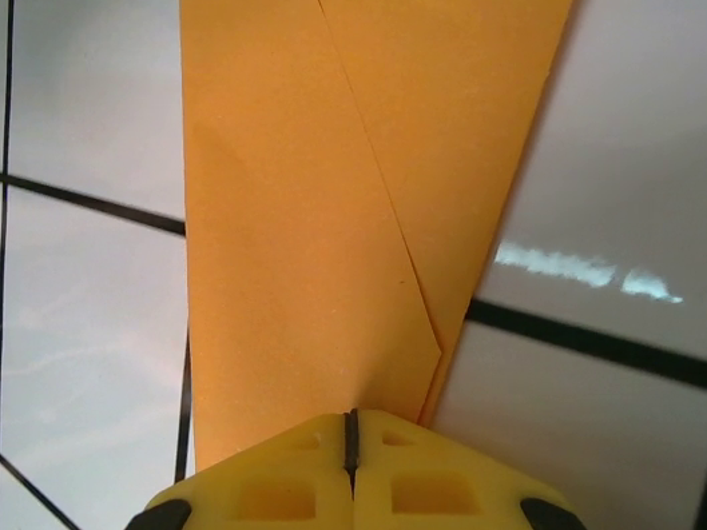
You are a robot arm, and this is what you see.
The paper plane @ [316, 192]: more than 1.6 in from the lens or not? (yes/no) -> yes
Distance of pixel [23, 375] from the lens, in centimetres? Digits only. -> 17.3
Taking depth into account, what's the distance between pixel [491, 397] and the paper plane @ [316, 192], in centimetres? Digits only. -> 4.5
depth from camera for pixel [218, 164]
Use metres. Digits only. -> 0.108
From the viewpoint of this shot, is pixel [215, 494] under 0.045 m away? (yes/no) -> no
